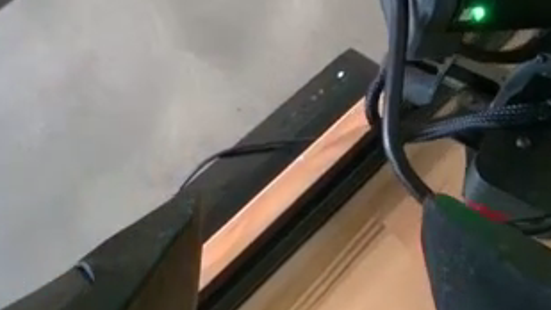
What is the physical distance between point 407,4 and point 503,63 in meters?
0.06

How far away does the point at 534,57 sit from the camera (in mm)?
229

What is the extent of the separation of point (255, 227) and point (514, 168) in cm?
17.2

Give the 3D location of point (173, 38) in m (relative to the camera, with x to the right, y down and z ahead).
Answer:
(-0.270, -0.310, 1.515)

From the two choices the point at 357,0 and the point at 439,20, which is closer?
the point at 439,20

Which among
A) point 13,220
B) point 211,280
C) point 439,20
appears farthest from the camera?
point 13,220

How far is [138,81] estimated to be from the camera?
4.824 feet

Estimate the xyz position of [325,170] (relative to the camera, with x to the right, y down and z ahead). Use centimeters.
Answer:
(3.2, 0.9, 37.3)

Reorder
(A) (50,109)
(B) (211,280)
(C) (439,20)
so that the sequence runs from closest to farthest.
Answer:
1. (C) (439,20)
2. (B) (211,280)
3. (A) (50,109)

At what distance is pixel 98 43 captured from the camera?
60.45 inches

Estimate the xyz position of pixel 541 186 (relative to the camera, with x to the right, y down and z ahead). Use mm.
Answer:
(105, 12, 231)

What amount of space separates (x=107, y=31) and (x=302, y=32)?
0.53 meters

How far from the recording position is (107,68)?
1497 mm

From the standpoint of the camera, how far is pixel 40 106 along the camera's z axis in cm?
146.9

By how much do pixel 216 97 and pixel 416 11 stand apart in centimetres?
123.5

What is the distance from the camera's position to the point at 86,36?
154.9 centimetres

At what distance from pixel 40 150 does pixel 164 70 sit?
0.36 meters

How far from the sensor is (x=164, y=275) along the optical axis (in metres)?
0.08

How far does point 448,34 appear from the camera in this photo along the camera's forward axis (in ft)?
0.69

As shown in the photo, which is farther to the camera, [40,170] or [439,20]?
[40,170]

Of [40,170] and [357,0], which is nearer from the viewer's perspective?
[40,170]

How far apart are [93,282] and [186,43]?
1482 mm

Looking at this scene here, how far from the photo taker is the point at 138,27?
1546 millimetres
